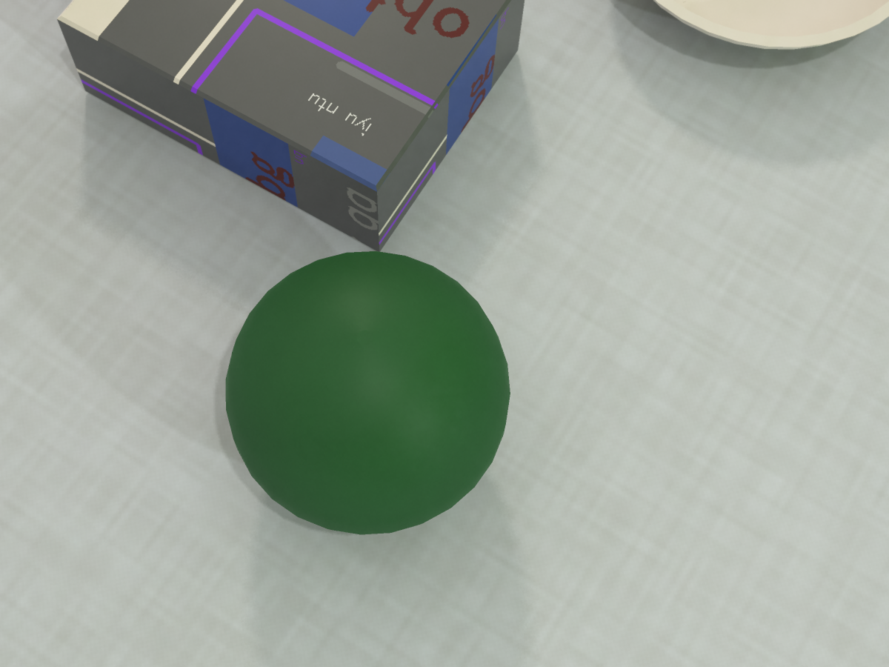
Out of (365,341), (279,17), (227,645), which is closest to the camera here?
(365,341)

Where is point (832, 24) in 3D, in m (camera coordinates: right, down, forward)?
(0.095, -0.076, 0.329)

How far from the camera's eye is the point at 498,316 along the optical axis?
12.11 inches

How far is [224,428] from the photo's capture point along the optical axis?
29.5cm

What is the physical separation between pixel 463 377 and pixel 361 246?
2.95 inches

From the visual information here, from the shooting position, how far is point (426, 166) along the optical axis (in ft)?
1.021

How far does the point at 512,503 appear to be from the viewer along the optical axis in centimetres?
29.0

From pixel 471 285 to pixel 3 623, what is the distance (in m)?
0.125

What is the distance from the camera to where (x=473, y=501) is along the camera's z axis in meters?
0.290

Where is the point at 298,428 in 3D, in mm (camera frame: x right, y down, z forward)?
(-27, 17, 244)

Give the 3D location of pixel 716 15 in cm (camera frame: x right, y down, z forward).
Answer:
(6.8, -8.0, 33.6)

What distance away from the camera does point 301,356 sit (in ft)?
0.801

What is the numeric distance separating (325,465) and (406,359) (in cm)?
2.4

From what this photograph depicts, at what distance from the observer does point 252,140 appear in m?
0.298

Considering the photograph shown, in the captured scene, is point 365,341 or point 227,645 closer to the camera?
point 365,341

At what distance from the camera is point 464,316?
0.254 m

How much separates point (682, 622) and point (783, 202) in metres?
0.105

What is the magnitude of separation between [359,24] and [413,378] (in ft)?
0.321

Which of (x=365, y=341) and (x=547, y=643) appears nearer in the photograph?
(x=365, y=341)

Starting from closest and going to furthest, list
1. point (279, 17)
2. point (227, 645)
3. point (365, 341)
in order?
point (365, 341)
point (227, 645)
point (279, 17)

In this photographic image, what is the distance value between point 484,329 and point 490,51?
0.084 m

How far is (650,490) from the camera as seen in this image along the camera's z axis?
0.960 feet
